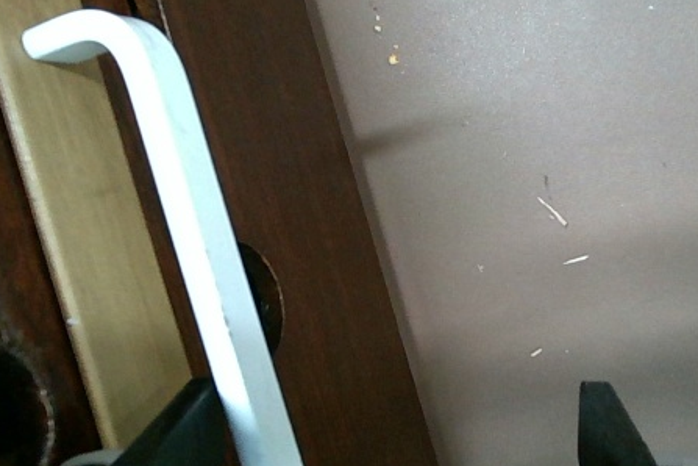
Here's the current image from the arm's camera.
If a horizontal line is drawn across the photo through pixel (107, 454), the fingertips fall above it.
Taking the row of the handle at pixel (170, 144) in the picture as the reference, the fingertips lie below it.
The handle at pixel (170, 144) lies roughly 0.089 m from the fingertips.
